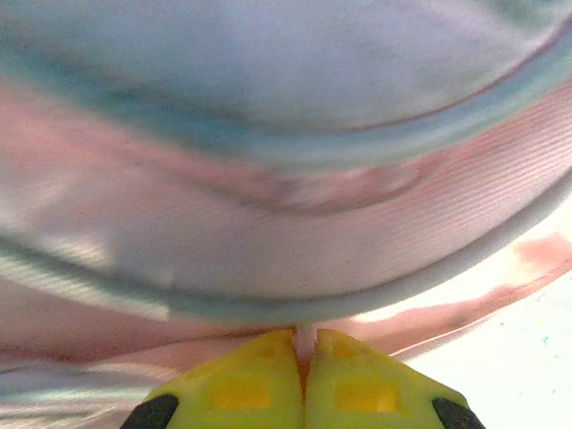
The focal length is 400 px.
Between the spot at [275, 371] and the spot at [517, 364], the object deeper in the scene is the spot at [517, 364].
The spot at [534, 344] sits 17.5 centimeters from the camera.
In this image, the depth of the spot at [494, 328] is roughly 17.2 centimeters.
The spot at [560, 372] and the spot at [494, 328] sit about 4.0 centimeters from each other.
